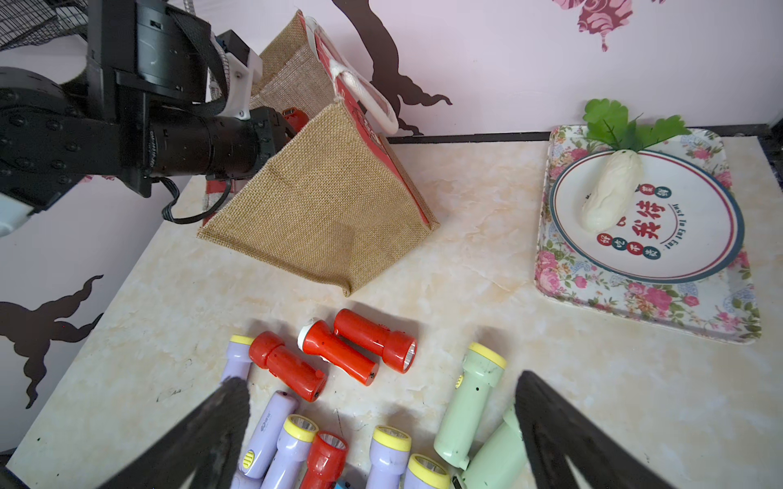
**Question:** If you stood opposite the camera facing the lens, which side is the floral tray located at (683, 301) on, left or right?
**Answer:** Left.

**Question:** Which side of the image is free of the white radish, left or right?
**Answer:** Left.

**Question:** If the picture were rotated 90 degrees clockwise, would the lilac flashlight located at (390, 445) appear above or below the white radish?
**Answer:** Above.

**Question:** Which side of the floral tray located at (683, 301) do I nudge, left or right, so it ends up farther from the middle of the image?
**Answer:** Left.

